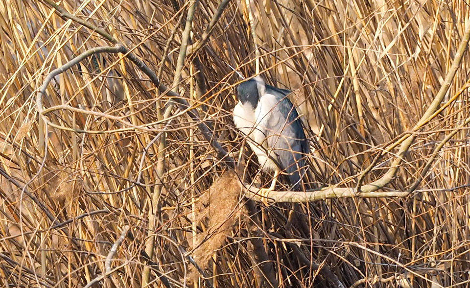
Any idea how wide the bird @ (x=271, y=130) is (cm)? 20.4
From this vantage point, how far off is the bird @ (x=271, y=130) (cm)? 290.7
